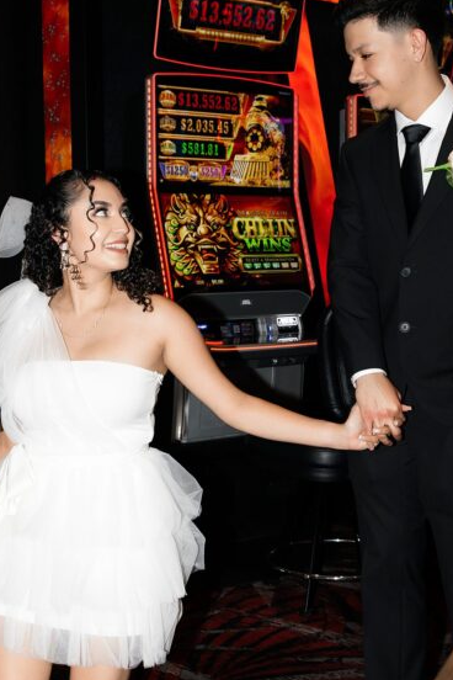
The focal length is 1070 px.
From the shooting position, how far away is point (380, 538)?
2.36m

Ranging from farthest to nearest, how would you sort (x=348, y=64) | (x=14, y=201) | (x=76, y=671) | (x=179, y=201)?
(x=348, y=64) → (x=179, y=201) → (x=14, y=201) → (x=76, y=671)

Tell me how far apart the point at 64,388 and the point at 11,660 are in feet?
1.82

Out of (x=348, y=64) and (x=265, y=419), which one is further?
(x=348, y=64)

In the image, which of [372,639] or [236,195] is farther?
[236,195]

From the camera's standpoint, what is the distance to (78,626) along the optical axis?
2.04m

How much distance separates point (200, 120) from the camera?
4.19 m

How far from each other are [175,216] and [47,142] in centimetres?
63

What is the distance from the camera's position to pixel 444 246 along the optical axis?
2.25m

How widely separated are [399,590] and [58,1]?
2.70 m

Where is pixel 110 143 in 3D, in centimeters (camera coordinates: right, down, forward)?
(-49, -82, 449)

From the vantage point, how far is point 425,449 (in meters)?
2.26

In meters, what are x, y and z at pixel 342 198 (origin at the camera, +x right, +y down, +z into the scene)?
(0.27, -0.32, 2.48)

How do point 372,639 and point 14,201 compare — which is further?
point 14,201

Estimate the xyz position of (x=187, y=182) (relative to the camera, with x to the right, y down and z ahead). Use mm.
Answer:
(-151, -607, 4155)

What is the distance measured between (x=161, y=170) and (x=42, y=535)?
223 centimetres

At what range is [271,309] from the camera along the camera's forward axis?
420 cm

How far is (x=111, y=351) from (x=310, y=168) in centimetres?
346

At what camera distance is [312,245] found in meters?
5.13

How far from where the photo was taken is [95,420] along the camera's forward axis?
213 centimetres

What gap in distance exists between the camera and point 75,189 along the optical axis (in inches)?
88.6

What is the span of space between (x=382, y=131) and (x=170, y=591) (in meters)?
1.12

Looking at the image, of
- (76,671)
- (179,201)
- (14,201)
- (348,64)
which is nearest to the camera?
(76,671)
